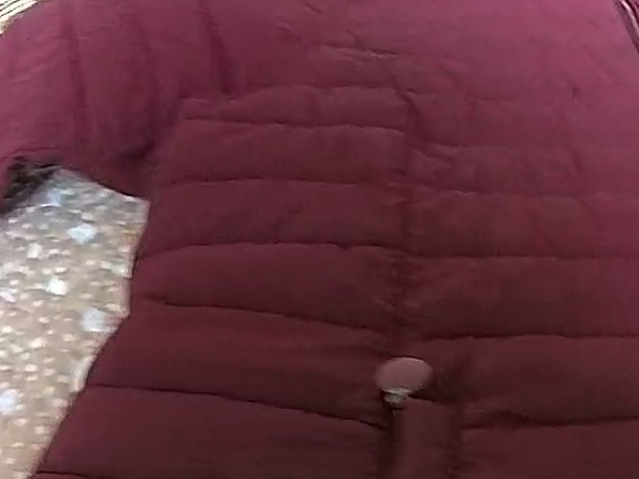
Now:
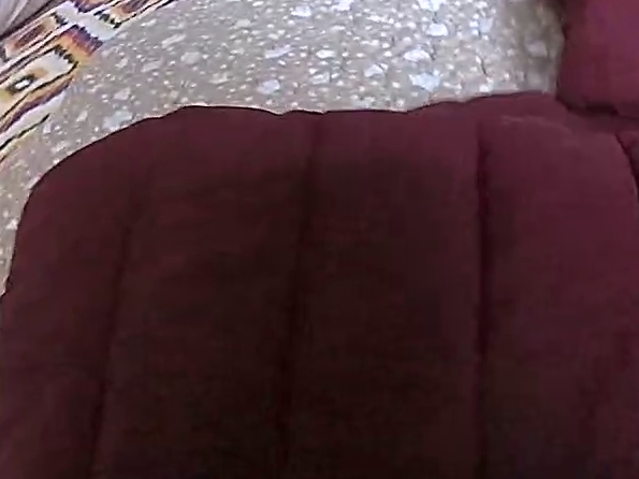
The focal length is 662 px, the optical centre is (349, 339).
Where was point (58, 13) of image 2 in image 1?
out of view
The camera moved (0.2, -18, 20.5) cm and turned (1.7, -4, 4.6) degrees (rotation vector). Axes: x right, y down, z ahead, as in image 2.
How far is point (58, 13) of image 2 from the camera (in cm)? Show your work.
Same point in image 1: out of view, so can't triangulate
Estimated depth ≈ 56.8 cm
